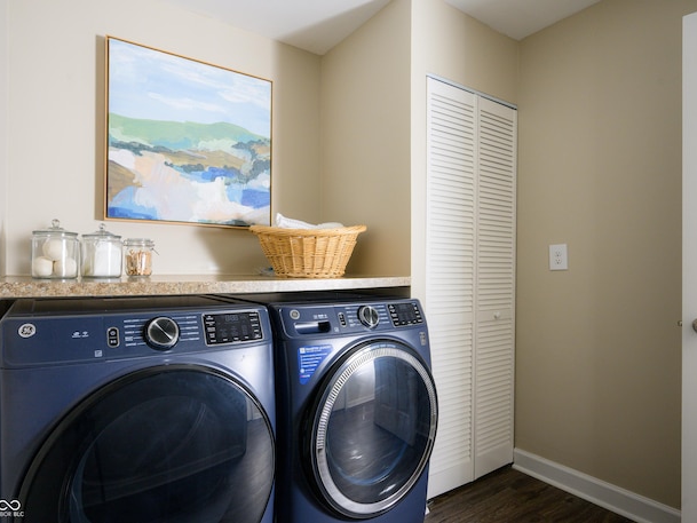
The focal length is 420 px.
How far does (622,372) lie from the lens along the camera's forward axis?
6.15 ft

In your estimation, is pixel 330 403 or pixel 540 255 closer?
pixel 330 403

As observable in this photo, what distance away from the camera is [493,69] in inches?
85.8

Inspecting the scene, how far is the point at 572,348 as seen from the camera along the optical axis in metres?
2.05

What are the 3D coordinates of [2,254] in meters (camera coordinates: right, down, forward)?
(-1.27, -0.03, 1.54)

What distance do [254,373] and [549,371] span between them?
164 centimetres

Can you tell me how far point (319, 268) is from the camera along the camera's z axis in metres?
1.66

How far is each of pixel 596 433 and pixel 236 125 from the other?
2275 mm

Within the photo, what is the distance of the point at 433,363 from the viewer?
1.91 metres

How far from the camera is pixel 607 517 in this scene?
1.80 m

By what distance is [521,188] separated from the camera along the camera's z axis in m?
2.28

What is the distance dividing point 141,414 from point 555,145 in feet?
7.06

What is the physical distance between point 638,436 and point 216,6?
270 centimetres

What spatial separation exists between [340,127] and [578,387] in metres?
1.79

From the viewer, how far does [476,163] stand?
2.08 m

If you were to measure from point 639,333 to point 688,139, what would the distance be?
2.78ft

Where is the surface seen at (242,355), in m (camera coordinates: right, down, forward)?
(-0.30, 0.26, 1.17)

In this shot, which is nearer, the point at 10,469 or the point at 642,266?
the point at 10,469

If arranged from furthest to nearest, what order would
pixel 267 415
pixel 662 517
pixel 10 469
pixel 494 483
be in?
pixel 494 483 → pixel 662 517 → pixel 267 415 → pixel 10 469

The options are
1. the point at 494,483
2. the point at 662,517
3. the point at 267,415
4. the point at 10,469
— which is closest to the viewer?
the point at 10,469

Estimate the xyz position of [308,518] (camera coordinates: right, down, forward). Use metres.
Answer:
(-0.12, 0.79, 1.27)

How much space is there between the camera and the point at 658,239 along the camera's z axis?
176 cm
